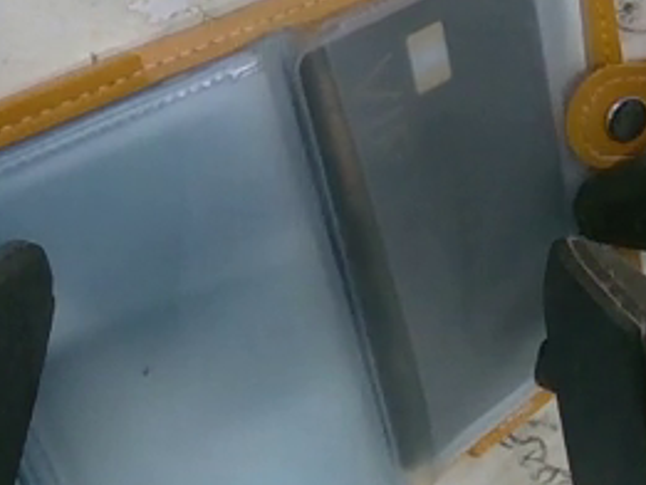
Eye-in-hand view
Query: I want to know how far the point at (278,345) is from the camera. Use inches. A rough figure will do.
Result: 7
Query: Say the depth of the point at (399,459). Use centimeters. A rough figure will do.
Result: 21
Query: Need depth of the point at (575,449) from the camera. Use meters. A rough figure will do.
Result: 0.13
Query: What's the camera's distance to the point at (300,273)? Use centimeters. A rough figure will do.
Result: 18
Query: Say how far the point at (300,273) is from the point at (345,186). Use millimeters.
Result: 17
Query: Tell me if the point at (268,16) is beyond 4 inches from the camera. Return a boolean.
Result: True
